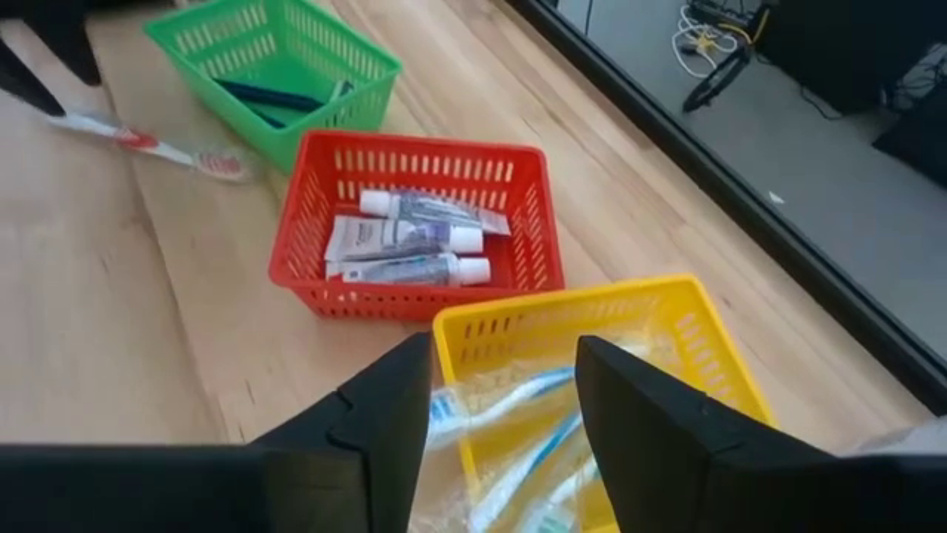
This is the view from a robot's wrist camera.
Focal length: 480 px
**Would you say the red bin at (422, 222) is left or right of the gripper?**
left

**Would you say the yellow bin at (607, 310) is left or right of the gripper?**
right

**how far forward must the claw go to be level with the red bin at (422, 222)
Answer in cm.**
about 19.9 cm

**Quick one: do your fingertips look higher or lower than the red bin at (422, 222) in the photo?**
lower

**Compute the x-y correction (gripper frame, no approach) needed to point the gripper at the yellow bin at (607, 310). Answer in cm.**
right: 6.5 cm / down: 6.0 cm

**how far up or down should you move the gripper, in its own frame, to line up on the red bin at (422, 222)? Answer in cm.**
down: 2.4 cm

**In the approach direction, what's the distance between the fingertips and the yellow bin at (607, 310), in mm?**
about 147 mm

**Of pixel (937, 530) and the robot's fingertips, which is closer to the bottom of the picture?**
pixel (937, 530)

